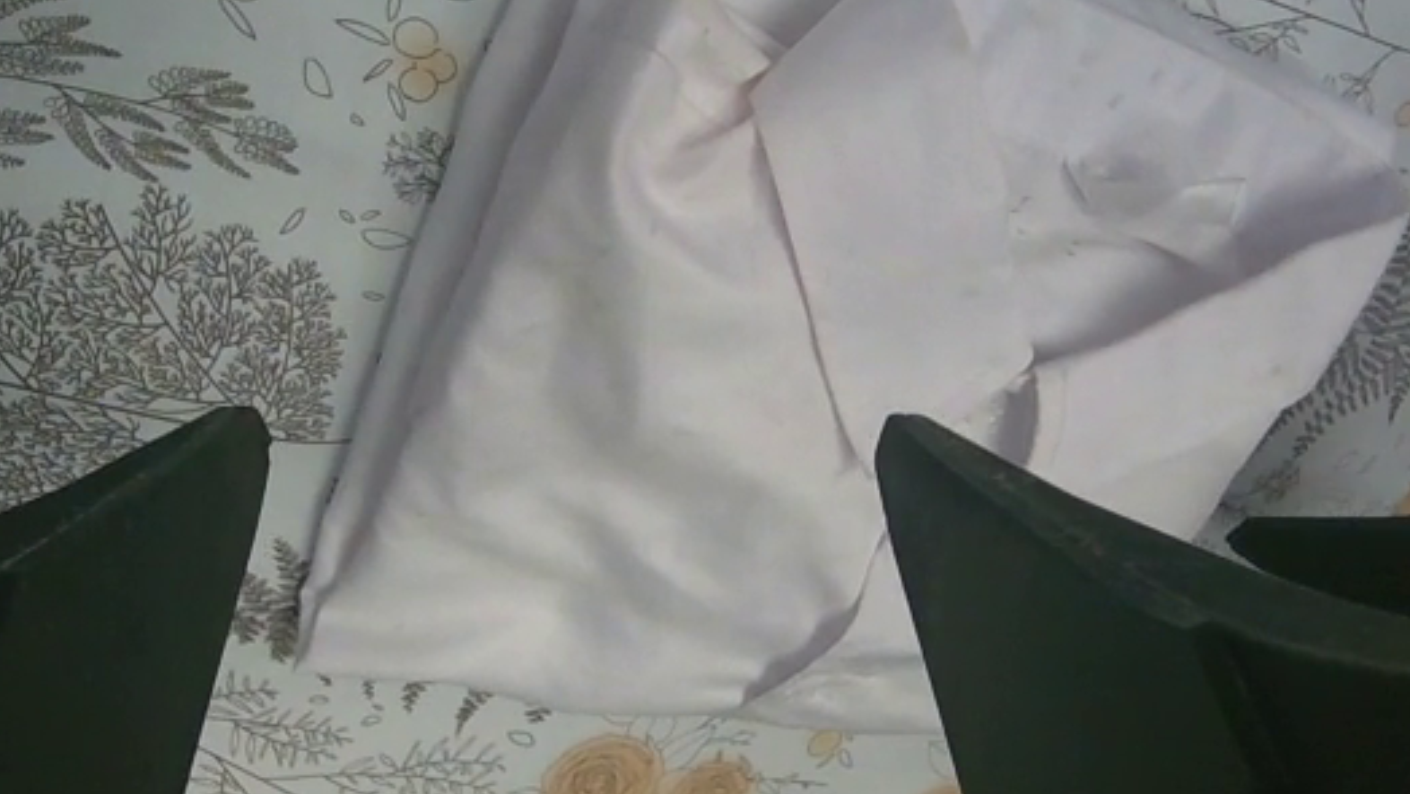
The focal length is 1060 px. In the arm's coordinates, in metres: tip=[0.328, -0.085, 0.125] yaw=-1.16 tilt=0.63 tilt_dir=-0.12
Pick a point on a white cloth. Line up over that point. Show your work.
White cloth: pixel (824, 157)
Where the gripper would land: (417, 243)
Gap right in the image ≈ 0.077 m
Gap up in the image ≈ 0.023 m
Image right, in the arm's axes = (cos(yaw), sin(yaw)) = (cos(-1.16), sin(-1.16)) = (0.399, -0.917)
Image up, in the arm's axes = (-sin(yaw), cos(yaw)) = (0.917, 0.399)
Move = gap right * image right + gap up * image up = 0.077 * (0.399, -0.917) + 0.023 * (0.917, 0.399) = (0.052, -0.061) m
Target = tip + move = (0.328, -0.085) + (0.052, -0.061) = (0.380, -0.146) m
Distance to move = sqrt(0.052^2 + (-0.061)^2) = 0.080 m
Lined up before the move (within 0.02 m)? 0.080 >= 0.02, so no
